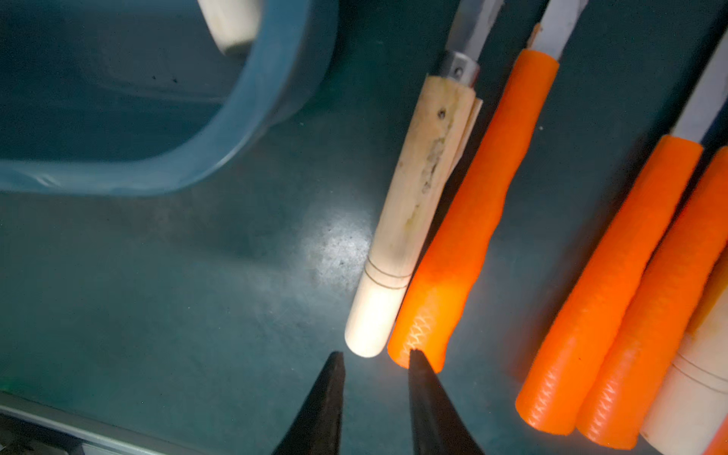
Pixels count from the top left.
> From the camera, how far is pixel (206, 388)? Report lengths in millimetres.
The depth is 192 mm.
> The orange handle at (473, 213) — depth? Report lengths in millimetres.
Roughly 111 mm from the viewpoint.
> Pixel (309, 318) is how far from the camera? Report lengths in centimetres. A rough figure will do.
It's about 16 cm away.
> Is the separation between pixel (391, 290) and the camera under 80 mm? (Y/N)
N.
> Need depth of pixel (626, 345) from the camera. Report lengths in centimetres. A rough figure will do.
12 cm, roughly.
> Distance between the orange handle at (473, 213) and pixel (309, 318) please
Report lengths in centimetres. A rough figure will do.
My estimate is 11 cm.
